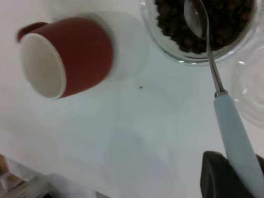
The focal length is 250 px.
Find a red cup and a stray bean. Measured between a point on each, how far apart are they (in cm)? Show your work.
Red cup: pixel (69, 56), depth ≈ 27.2 cm
Stray bean: pixel (141, 86), depth ≈ 33.1 cm
Gap in the image plane ≈ 8.5 cm
Depth gap = 33.1 − 27.2 = 5.9 cm
Total distance = √(gap in the image plane² + depth gap²) = √(8.5² + 5.9²) = 10.3 cm
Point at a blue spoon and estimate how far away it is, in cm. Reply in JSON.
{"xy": [230, 119], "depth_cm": 11.5}
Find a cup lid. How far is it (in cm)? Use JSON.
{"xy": [251, 90], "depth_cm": 25.5}
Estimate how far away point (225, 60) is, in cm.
25.8
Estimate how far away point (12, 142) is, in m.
0.628
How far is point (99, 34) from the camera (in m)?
0.312
